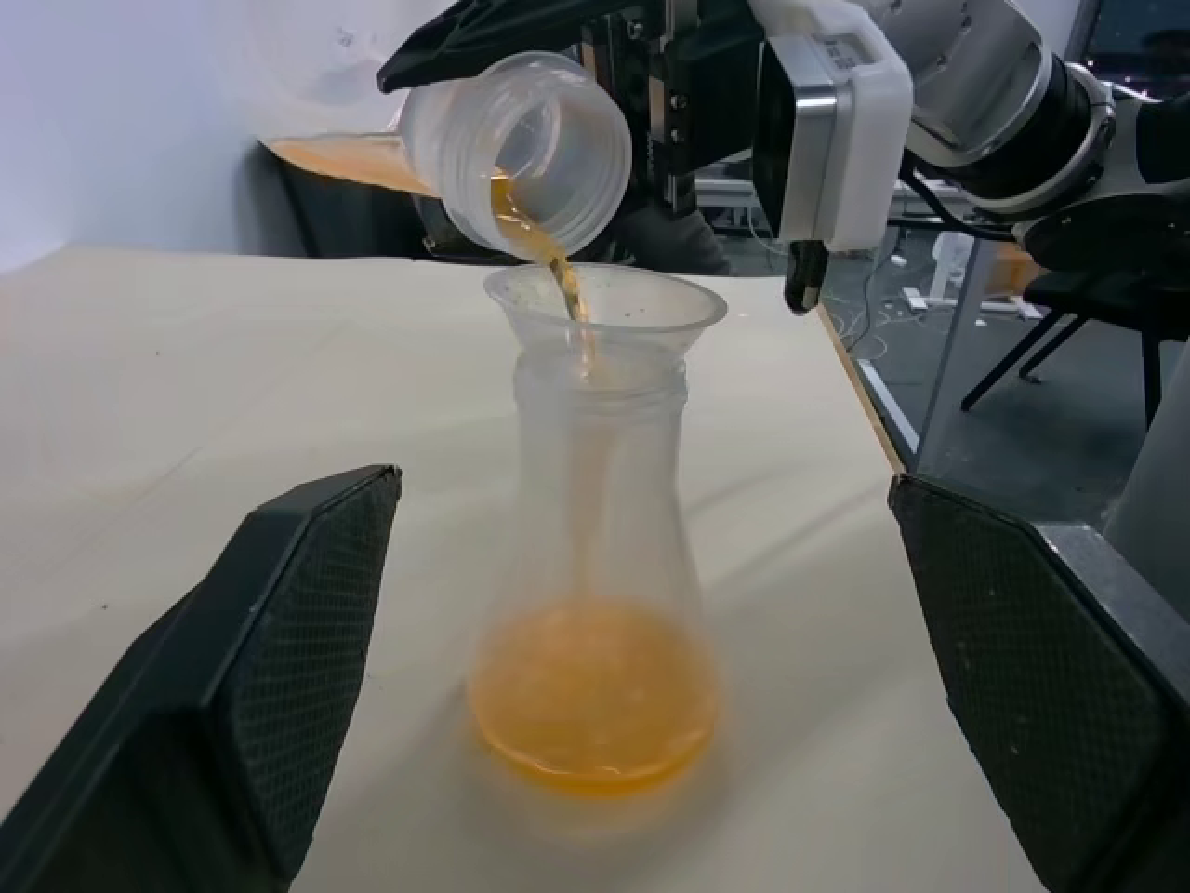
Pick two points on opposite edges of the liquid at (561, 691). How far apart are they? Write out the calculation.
Real size ≈ 8.0 cm
Edges: (471, 682), (717, 709)
Size in the image = √((717 - 471)² + (709 - 682)²) = 247 px
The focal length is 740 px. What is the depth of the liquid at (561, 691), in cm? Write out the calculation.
Depth = focal length · real size / size in the image = 740 · 8.0 / 247 = 24.0 cm
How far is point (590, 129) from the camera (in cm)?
17.2
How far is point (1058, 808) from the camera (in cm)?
6.6
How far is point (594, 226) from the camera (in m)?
0.183
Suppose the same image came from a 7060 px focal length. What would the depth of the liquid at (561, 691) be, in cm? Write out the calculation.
Depth = focal length · real size / size in the image = 7060 · 8.0 / 247 = 228.7 cm
